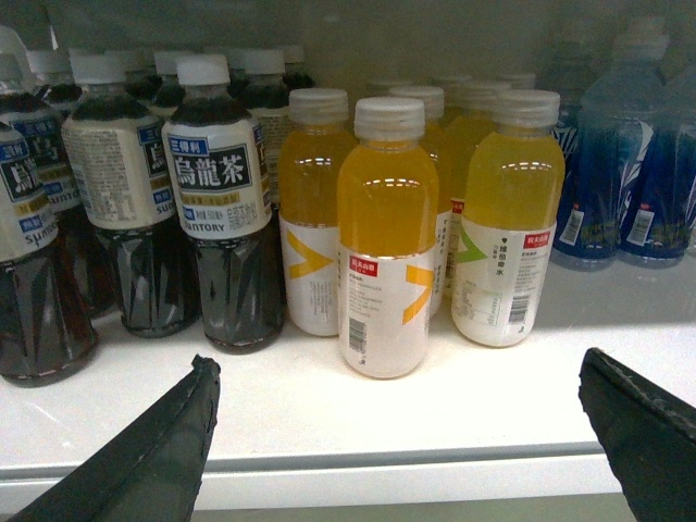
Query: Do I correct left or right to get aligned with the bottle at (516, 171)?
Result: For the bottle at (516, 171), it's right.
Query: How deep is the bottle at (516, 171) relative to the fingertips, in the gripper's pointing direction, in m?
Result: Looks like 0.196 m.
